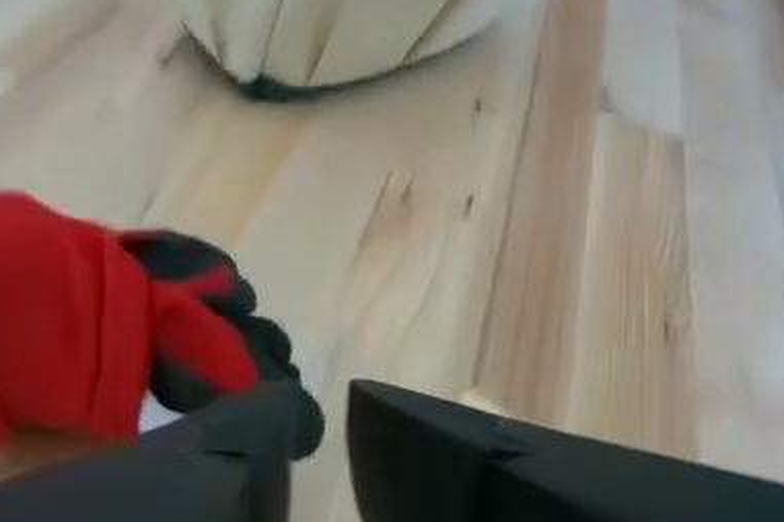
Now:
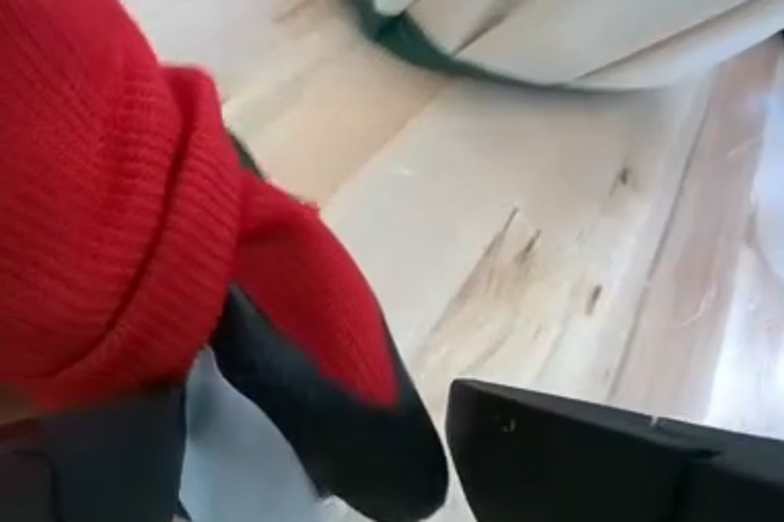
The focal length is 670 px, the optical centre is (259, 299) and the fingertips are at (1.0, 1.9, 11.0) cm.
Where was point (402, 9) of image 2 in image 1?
[257, 72]
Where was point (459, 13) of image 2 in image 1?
[295, 56]
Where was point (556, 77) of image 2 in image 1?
[388, 64]
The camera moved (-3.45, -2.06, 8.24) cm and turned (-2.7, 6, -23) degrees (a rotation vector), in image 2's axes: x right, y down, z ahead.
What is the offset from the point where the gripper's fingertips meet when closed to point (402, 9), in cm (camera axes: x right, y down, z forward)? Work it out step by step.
Match in image 1: (257, 72)
Lens distortion: small
Corrected for the turn = (257, 72) rotated by (2.7, -6, 23) degrees = (285, 41)
Parallax in x = 285 - 402 = -117 px
Pixels from centre = 285 - 259 = 26 px
Depth = (focal length * move right - pixels from centre * move ahead) / parallax = (670 * (-3.45) - 26 * 8.24) / (-117) = (-2311.5 - 214.24) / (-117) = -2525.74 / (-117) = 21.6 cm
Right of the camera = (x - centre x) * depth / focal length = (402 - 259) * 21.6 / 670 = 4.6 cm
Down from the camera = (y - centre y) * depth / focal length = (9 - 299) * 21.6 / 670 = -9.3 cm
From the fingertips = (right, down, depth) - fingertips = (4.6, -9.3, 21.6) - (1.0, 1.9, 11.0) = (3.6, -11.2, 10.6) cm
If I closed now, would that point be between the fingertips? no
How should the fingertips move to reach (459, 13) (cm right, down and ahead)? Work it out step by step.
Match in image 1: (295, 56)
Lens distortion: small
Corrected for the turn = (295, 56) rotated by (2.7, -6, 23) degrees = (326, 42)
Parallax in x = 326 - 459 = -133 px
Pixels from centre = 326 - 259 = 67 px
Depth = (focal length * move right - pixels from centre * move ahead) / parallax = (670 * (-3.45) - 67 * 8.24) / (-133) = (-2311.5 - 552.08) / (-133) = -2863.58 / (-133) = 21.5 cm
Right of the camera = (x - centre x) * depth / focal length = (459 - 259) * 21.5 / 670 = 6.4 cm
Down from the camera = (y - centre y) * depth / focal length = (13 - 299) * 21.5 / 670 = -9.2 cm
From the fingertips = (right, down, depth) - fingertips = (6.4, -9.2, 21.5) - (1.0, 1.9, 11.0) = (5.4, -11.1, 10.5) cm
If I closed now, would that point be between the fingertips? no
